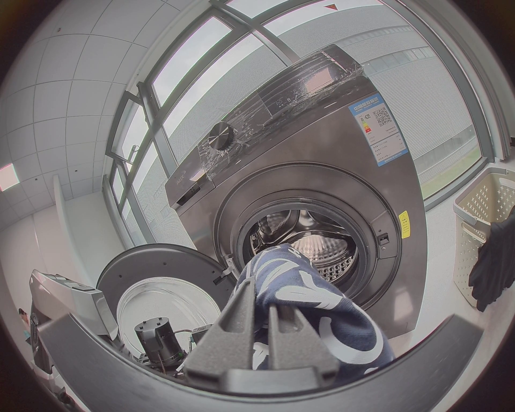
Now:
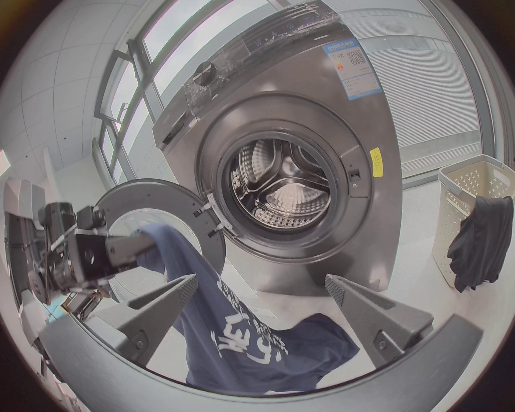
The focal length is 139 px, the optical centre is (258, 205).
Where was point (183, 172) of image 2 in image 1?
[199, 236]
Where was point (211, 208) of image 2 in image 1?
[231, 273]
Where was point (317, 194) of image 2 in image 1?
[336, 241]
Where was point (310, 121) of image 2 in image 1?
[338, 190]
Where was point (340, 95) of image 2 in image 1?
[368, 161]
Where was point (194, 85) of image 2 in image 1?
[210, 148]
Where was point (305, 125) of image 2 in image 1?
[332, 194]
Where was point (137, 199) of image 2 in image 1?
[152, 266]
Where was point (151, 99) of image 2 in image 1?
[160, 144]
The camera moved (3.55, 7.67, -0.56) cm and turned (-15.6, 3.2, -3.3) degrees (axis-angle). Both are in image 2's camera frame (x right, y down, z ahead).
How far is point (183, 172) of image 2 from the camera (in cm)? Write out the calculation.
Match in image 1: (199, 236)
Lens distortion: too large to triangulate
Estimated depth ≈ 41.0 cm
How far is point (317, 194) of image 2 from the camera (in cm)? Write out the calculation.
Match in image 1: (336, 241)
Lens distortion: too large to triangulate
Estimated depth ≈ 59.4 cm
